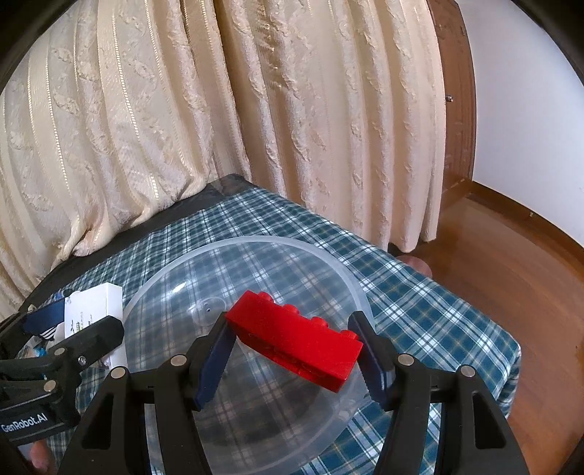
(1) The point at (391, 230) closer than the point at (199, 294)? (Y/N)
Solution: N
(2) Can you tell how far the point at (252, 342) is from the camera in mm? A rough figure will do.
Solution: 101 millimetres
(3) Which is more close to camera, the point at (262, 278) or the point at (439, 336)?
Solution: The point at (439, 336)
